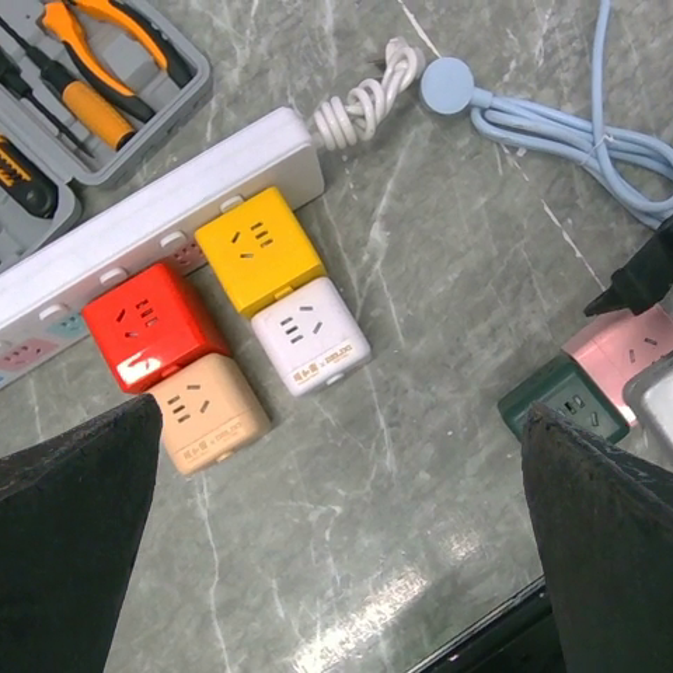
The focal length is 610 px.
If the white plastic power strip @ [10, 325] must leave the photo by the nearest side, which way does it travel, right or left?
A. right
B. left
B
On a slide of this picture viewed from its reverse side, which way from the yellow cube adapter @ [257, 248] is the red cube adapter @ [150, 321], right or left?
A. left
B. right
B
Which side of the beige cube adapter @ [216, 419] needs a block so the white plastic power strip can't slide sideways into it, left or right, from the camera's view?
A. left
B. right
A
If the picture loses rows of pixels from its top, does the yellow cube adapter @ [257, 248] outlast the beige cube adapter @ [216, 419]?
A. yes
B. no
B
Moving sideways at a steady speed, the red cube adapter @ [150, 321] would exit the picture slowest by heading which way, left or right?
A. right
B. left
A
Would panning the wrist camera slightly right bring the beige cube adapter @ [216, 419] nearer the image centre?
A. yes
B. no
B
